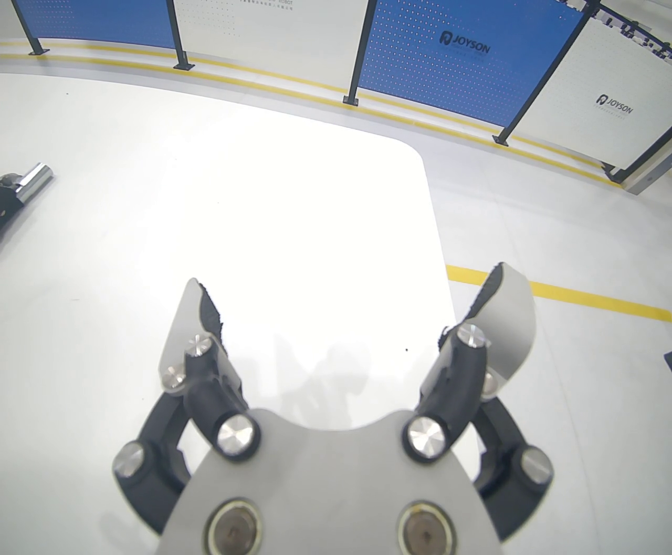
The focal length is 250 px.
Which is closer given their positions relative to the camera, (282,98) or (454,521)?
(454,521)

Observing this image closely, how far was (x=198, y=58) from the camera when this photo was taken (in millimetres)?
2185

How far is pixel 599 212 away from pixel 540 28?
1622 millimetres

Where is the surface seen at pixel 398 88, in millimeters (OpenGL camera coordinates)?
(595, 1654, -2264)

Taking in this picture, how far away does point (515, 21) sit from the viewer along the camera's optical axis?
67.63 inches

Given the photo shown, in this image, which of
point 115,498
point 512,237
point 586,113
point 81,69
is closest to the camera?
point 115,498

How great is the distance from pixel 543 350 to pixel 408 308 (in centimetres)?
141.5

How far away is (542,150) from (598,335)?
7.170 feet

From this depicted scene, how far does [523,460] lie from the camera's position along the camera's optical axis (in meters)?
0.064

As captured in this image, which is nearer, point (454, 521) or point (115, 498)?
point (454, 521)

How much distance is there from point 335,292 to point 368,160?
24.0 centimetres

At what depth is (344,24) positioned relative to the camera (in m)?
1.851

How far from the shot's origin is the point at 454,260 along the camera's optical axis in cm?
147.4

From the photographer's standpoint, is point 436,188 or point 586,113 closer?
point 436,188

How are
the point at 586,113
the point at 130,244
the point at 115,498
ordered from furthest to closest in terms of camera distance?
the point at 586,113 > the point at 130,244 > the point at 115,498

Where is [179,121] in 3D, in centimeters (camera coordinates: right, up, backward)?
(-22.5, 21.3, -35.3)

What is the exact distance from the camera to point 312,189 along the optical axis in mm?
323

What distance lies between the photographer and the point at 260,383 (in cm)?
19.1

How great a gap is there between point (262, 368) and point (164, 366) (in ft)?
0.400

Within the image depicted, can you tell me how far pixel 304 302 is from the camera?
235mm

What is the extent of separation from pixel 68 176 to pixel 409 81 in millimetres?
2684

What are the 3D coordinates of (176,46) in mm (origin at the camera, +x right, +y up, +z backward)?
(-1364, 1905, -2007)

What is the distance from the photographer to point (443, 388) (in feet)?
0.228
